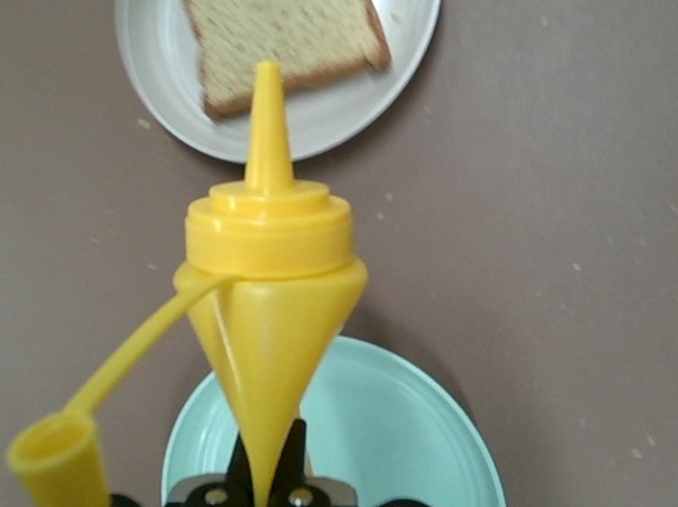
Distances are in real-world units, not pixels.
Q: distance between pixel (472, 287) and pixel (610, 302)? 7.0 cm
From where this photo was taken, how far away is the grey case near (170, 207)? no grey case visible
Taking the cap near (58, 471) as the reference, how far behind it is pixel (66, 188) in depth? 30.9 cm
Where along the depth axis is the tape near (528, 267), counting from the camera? tape not found
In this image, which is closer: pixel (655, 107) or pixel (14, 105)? pixel (655, 107)
